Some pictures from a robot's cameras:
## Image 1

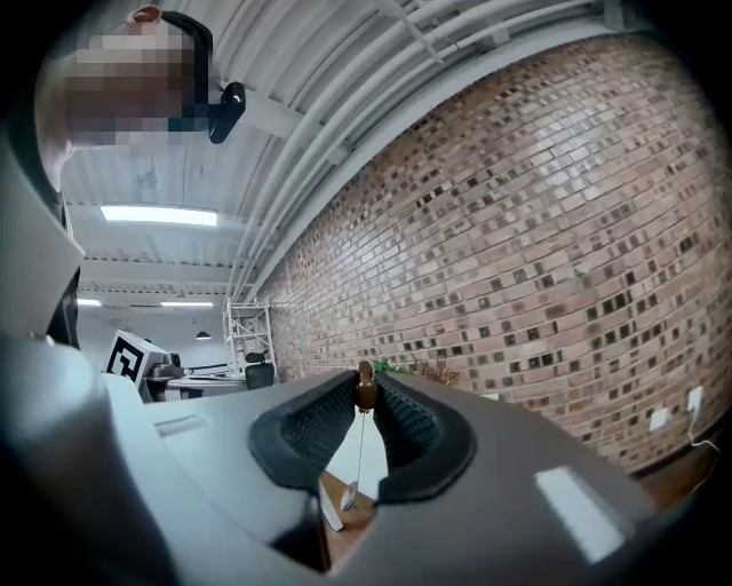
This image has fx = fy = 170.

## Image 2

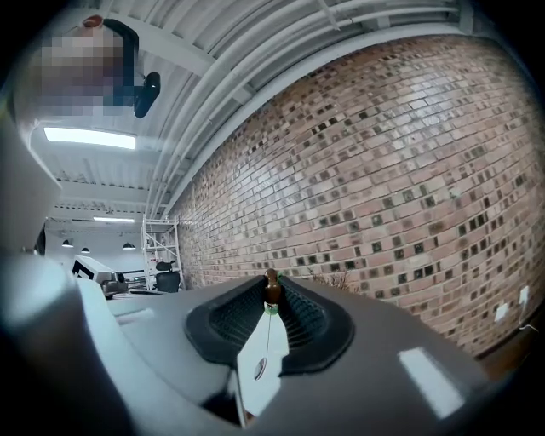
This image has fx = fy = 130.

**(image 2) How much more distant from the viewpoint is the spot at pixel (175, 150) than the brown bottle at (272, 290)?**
Looks like 122.8 centimetres.

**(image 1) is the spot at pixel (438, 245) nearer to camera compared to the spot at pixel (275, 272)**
yes

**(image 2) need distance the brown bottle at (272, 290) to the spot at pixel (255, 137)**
Around 115.1 centimetres, point to point.

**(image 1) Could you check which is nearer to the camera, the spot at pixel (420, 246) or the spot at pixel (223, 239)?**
Closer: the spot at pixel (420, 246)

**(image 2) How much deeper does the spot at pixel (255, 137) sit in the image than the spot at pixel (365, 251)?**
47.0 centimetres, approximately.

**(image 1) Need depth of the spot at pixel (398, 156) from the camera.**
I'd say 97.2 centimetres.

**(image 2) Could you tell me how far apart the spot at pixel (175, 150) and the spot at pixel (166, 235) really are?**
224.6 centimetres or so.

